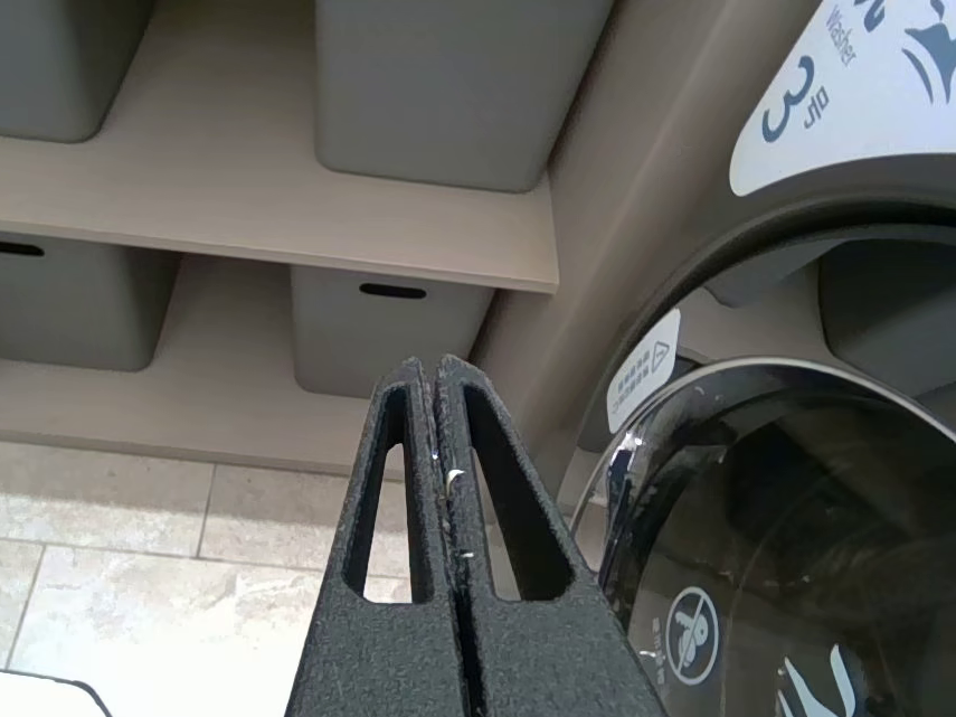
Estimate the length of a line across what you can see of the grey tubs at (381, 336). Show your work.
Real span ≈ 23.1 cm
Endpoints: (293, 327), (472, 347)
Apparent span = √((472 - 293)² + (347 - 327)²) = 180 px
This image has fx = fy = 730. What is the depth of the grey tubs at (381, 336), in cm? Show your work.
Distance = focal length · real span / apparent span = 730 · 23.1 / 180 = 93.7 cm
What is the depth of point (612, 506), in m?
0.506
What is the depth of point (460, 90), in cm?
63.7
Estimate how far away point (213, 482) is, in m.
1.020
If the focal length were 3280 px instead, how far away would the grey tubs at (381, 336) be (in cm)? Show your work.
Distance = focal length · real span / apparent span = 3280 · 23.1 / 180 = 420.9 cm
